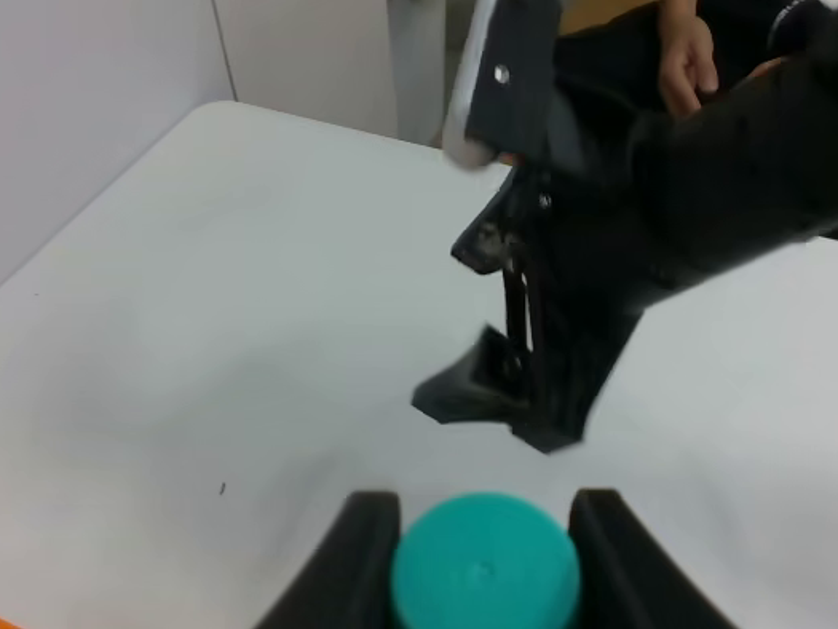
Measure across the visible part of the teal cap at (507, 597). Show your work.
True size ≈ 1.9 cm
Edges: (391, 597), (580, 597)
Size in pixels = 580 − 391 = 189 px
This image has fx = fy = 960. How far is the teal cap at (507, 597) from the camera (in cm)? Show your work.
Distance from the camera = focal length × true size ÷ size in pixels = 960 × 1.9 ÷ 189 = 9.7 cm
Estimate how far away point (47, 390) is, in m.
0.563
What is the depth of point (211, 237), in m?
0.663
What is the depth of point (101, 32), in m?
0.639
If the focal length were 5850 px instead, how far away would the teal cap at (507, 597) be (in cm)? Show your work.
Distance from the camera = focal length × true size ÷ size in pixels = 5850 × 1.9 ÷ 189 = 58.8 cm
